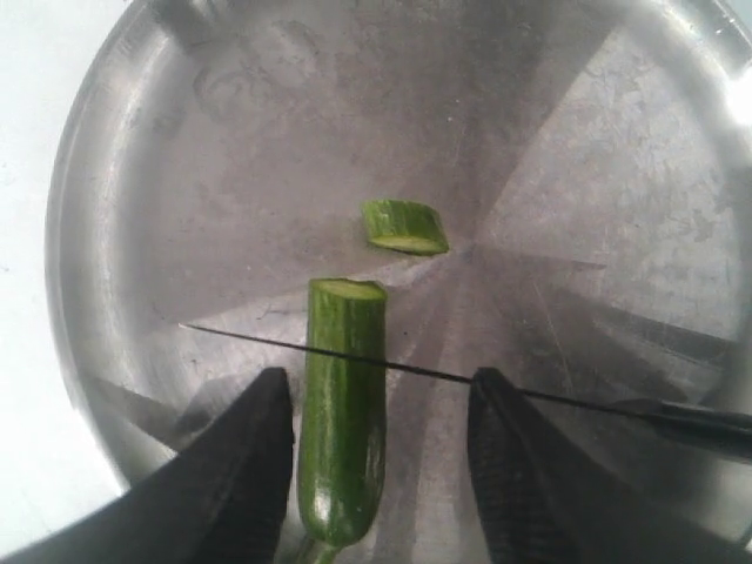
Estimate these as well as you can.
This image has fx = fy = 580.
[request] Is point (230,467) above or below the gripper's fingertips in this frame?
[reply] below
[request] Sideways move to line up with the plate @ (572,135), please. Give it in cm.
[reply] 7.2 cm right
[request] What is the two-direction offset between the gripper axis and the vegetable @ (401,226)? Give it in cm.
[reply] 0.7 cm right and 1.7 cm up
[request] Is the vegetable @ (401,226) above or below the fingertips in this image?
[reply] above
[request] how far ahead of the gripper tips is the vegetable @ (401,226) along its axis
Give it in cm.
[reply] about 7.1 cm
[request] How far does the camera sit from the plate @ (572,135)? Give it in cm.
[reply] about 21.5 cm
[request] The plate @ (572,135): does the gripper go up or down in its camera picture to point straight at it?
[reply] up
